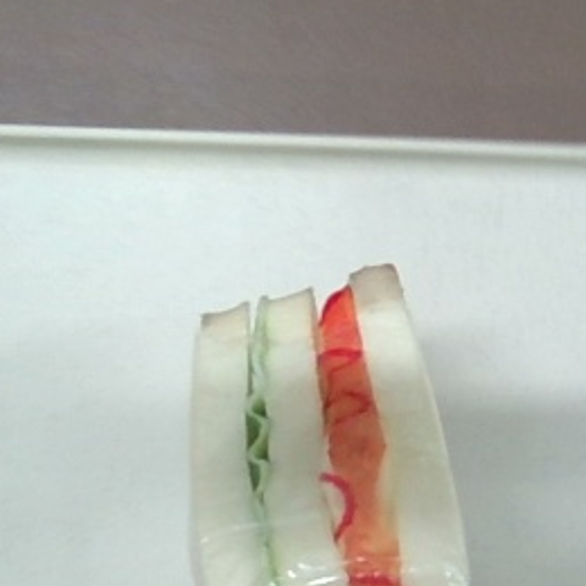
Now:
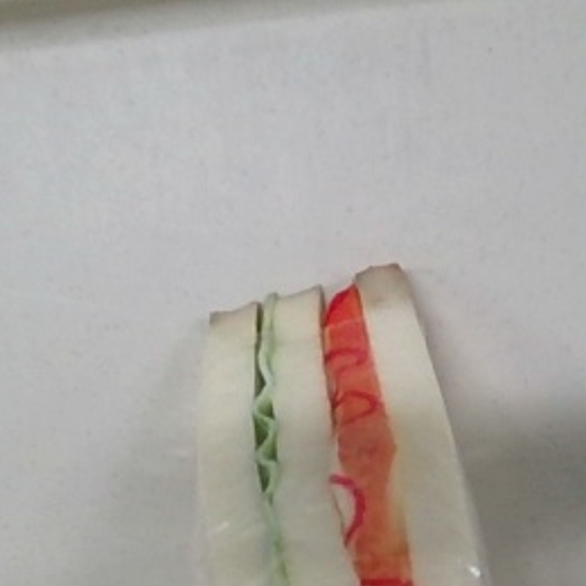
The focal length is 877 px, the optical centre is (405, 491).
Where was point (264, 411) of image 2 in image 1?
moved
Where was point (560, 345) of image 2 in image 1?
[554, 401]
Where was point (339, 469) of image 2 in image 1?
moved
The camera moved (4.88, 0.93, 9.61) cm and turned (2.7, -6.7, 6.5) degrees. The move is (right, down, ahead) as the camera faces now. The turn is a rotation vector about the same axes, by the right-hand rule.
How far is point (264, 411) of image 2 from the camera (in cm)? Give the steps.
Same point in image 1: it moved, so can't triangulate
Depth: about 15.6 cm
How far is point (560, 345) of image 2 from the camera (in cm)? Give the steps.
Same point in image 1: (554, 401)
Lens distortion: small
With the camera's turn undone = (554, 401) rotated by (-2.7, 6.7, -6.5) degrees = (652, 418)
Parallax in x = 652 - 560 = 92 px
Pixels from centre = 652 - 405 = 247 px
Depth = (focal length * move right - pixels from centre * move ahead) / parallax = (877 * 4.88 - 247 * 9.61) / 92 = (4279.76 - 2373.67) / 92 = 1906.09 / 92 = 20.7 cm
